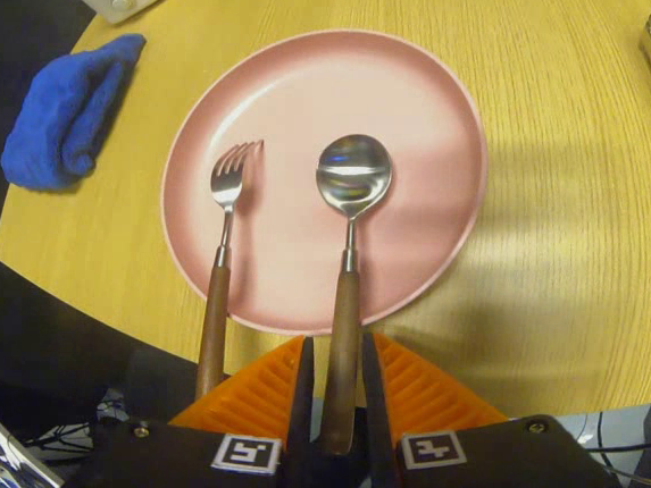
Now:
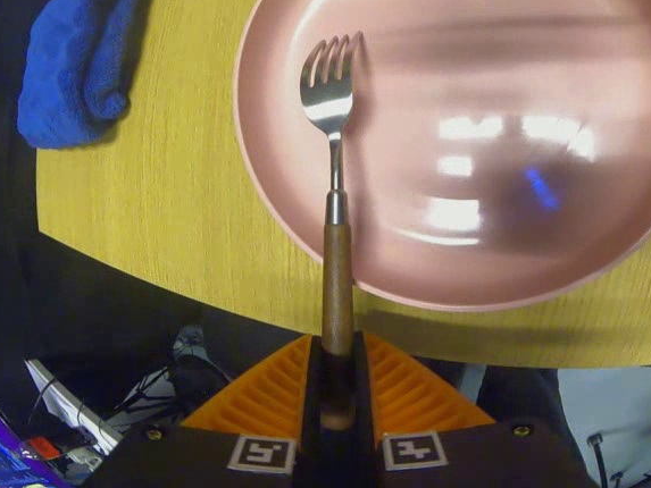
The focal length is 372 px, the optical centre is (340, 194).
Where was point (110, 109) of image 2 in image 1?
[79, 166]
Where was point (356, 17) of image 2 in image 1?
[263, 125]
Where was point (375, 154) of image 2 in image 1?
[259, 229]
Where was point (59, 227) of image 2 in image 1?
[12, 254]
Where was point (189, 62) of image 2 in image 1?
[145, 141]
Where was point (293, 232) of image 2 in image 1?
[182, 272]
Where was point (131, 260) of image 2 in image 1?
[66, 292]
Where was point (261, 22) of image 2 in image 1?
[196, 120]
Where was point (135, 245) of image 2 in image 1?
[73, 280]
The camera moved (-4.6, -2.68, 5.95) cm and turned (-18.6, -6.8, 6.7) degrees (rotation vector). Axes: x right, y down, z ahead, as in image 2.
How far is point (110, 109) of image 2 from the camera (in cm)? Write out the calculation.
Same point in image 1: (79, 166)
Lens distortion: too large to triangulate
Depth by eye ≈ 24.8 cm
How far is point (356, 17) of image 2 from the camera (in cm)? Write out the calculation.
Same point in image 1: (263, 125)
Lens distortion: too large to triangulate
Depth by eye ≈ 17.1 cm
